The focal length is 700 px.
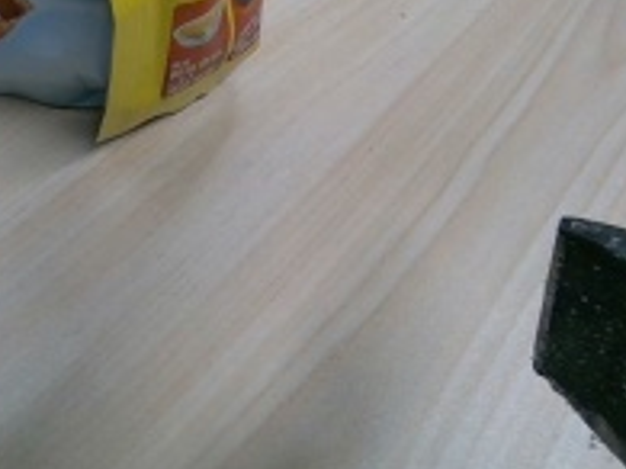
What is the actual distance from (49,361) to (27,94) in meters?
0.059

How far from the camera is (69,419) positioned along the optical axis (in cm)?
12.0

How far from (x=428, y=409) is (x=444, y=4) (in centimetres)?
12.1

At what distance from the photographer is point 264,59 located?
0.584 ft

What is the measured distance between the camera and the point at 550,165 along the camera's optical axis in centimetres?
18.7

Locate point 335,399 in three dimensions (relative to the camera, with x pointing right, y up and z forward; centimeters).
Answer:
(0.4, -3.1, 13.8)

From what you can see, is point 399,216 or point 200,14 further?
point 399,216

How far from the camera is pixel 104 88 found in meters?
0.140

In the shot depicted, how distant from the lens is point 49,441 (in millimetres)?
117

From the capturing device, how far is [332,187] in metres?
0.164

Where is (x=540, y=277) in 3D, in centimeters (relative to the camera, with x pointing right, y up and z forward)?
(4.9, -0.9, 16.8)

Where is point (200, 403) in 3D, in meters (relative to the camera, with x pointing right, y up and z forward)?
(-0.021, -0.031, 0.129)

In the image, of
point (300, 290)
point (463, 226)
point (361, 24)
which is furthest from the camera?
point (361, 24)

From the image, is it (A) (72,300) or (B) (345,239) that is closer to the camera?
(A) (72,300)

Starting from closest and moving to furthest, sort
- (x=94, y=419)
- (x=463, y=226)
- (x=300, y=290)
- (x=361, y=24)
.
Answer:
(x=94, y=419), (x=300, y=290), (x=463, y=226), (x=361, y=24)

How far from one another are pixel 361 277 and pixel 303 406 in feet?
0.105

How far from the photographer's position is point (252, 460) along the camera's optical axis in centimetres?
12.7

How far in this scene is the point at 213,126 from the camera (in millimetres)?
162

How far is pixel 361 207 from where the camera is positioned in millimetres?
163

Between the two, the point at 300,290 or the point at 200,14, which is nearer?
the point at 200,14

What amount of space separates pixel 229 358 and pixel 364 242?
0.042 m

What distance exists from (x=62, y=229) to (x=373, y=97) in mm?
87

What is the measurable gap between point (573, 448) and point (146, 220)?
0.312 feet
